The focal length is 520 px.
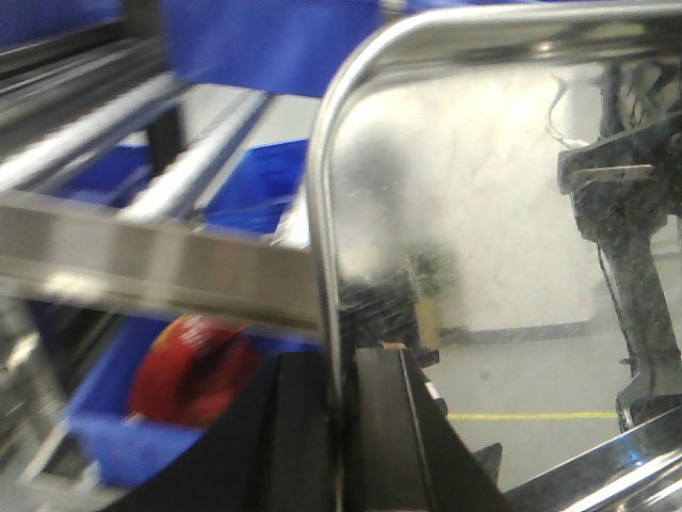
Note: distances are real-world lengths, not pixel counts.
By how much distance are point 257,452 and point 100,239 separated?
1.430ft

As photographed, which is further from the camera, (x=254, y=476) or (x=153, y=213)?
(x=153, y=213)

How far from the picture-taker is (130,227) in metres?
0.459

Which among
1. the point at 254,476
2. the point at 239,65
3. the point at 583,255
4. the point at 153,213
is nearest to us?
the point at 254,476

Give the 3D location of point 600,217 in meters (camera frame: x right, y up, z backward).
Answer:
(0.084, 0.005, -0.163)

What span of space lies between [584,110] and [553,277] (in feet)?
0.170

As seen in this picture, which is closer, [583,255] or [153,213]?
[583,255]

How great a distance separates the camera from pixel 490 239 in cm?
15.9

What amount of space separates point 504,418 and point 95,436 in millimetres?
771

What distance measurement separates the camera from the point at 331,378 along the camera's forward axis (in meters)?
0.099

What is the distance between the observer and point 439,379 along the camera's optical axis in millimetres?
162

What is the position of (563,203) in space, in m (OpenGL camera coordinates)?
(0.072, 0.009, -0.162)

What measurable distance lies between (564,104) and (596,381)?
0.094 metres

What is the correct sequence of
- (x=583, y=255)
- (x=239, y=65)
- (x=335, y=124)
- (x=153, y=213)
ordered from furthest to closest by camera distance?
1. (x=239, y=65)
2. (x=153, y=213)
3. (x=583, y=255)
4. (x=335, y=124)

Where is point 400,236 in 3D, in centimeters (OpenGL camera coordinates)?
(2.0, -0.1, -14.7)

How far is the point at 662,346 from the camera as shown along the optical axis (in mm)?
178

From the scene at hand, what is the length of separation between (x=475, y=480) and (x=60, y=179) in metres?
0.616

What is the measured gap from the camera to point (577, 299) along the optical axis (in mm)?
168

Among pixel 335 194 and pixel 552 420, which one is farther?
pixel 552 420

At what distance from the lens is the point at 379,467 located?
73 mm

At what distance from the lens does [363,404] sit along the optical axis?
89 millimetres

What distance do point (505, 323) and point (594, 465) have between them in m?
0.061

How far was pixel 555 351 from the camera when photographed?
173 mm
